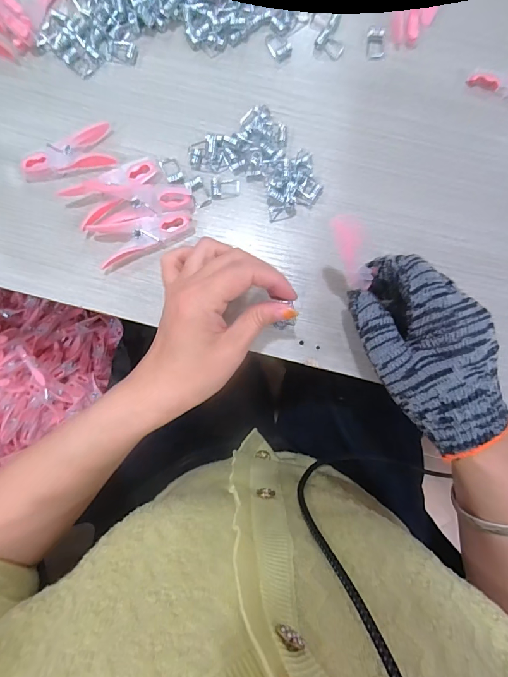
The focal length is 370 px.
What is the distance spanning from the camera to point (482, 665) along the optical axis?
0.176 metres

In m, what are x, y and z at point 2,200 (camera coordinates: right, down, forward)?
(-0.213, -0.117, 0.312)

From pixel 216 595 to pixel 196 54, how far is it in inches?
15.41

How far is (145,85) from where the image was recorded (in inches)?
12.29

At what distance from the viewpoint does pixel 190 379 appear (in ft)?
0.784

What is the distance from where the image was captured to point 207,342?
237mm

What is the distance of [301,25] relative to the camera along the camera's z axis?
306mm

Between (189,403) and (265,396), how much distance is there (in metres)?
0.211

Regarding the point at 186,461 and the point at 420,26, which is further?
the point at 186,461

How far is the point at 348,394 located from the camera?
1.328 ft

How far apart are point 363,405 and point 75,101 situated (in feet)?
1.295

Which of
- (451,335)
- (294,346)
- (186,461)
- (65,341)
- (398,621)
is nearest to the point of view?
(398,621)

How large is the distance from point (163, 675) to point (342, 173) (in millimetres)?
330

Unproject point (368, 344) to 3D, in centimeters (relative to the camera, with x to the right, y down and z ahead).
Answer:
(7.7, 0.4, 24.9)

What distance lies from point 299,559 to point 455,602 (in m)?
0.087

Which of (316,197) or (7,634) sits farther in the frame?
(316,197)

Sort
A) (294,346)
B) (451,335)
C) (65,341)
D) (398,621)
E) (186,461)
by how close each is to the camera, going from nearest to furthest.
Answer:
(398,621)
(451,335)
(294,346)
(186,461)
(65,341)

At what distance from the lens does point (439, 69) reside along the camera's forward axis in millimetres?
304

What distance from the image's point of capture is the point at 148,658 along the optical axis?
156mm

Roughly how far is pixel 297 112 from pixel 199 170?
95 millimetres

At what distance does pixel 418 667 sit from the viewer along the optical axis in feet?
0.534

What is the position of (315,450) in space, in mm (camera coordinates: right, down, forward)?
(71, 129, 426)
